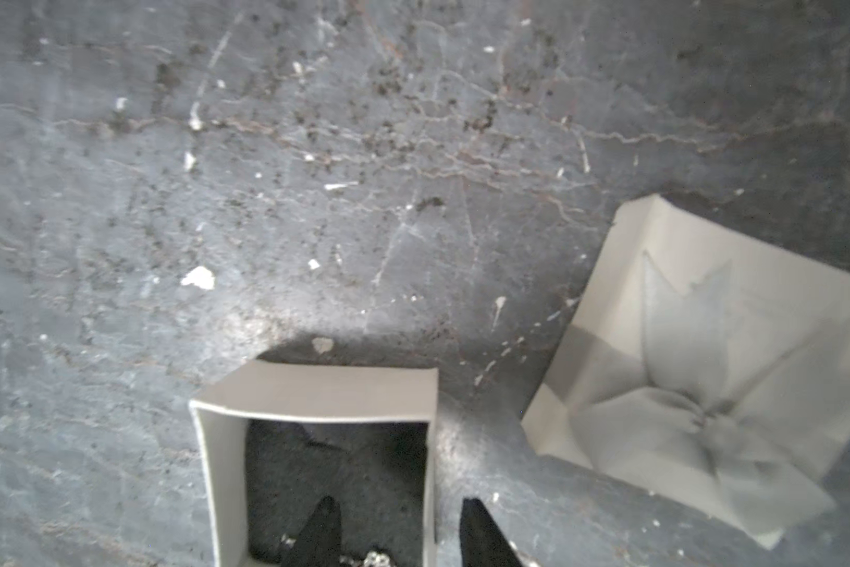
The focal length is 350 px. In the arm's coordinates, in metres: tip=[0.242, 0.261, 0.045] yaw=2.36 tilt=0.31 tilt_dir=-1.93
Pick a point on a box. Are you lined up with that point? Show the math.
Box: pixel (793, 342)
Going straight down, the gripper lands at: (431, 446)
Offset right in the picture ≈ 0.093 m
Offset up in the picture ≈ 0.046 m
Picture right, in the arm's axes = (cos(yaw), sin(yaw)) = (cos(2.36), sin(2.36)) = (-0.710, 0.704)
Picture up, in the arm's axes = (-sin(yaw), cos(yaw)) = (-0.704, -0.710)
Move = offset right × picture right + offset up × picture up = 0.093 × (-0.710, 0.704) + 0.046 × (-0.704, -0.710) = (-0.098, 0.033) m
Target = tip + move = (0.242, 0.261) + (-0.098, 0.033) = (0.144, 0.294) m
Distance to move = √((-0.098)² + 0.033²) = 0.103 m
Lined up (within 0.02 m)? 0.103 ≥ 0.02, so no
